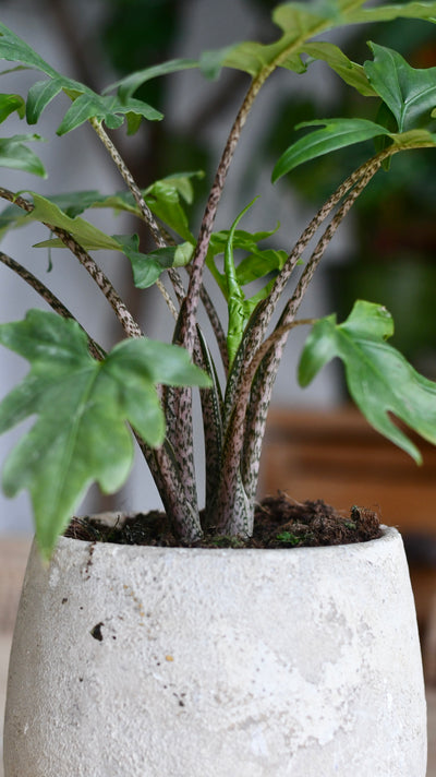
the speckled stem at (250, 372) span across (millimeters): 10
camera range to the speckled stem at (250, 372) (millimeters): 538
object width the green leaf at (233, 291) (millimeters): 8
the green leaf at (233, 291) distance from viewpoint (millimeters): 609
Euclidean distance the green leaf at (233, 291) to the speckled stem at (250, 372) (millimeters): 81
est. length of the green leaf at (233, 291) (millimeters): 75
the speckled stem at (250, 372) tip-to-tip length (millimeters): 168
